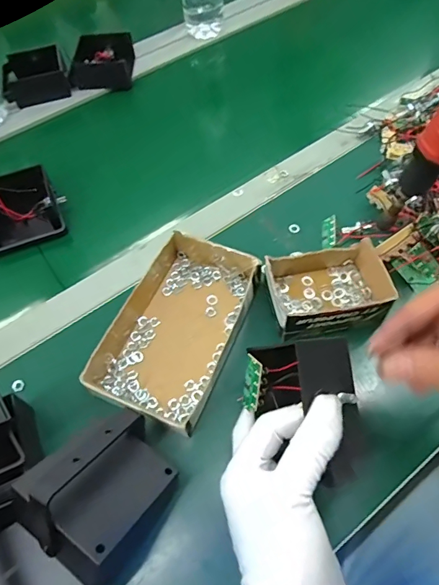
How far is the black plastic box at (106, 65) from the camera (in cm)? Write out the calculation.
Edge pixels: (71, 62), (134, 61)
True size ≈ 9.8 cm
Apparent size = √((134 − 71)² + (62 − 61)²) = 63 px
Focal length ≈ 420 px
Distance from the camera = focal length × true size ÷ apparent size = 420 × 9.8 ÷ 63 = 65.3 cm
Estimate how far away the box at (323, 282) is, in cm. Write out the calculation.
Edge pixels: (271, 299), (391, 277)
True size ≈ 11.8 cm
Apparent size = √((391 − 271)² + (299 − 277)²) = 122 px
Distance from the camera = focal length × true size ÷ apparent size = 420 × 11.8 ÷ 122 = 40.6 cm
